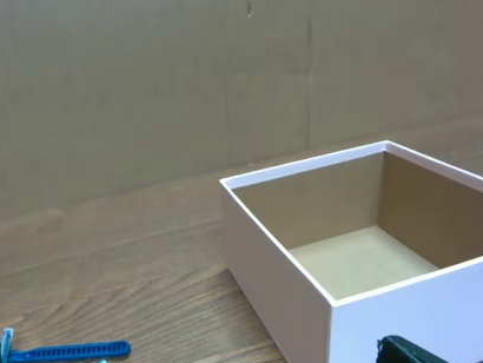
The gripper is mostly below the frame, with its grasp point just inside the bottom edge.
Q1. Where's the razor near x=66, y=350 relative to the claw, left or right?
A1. left

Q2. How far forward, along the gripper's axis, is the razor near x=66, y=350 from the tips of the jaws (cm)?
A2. 17

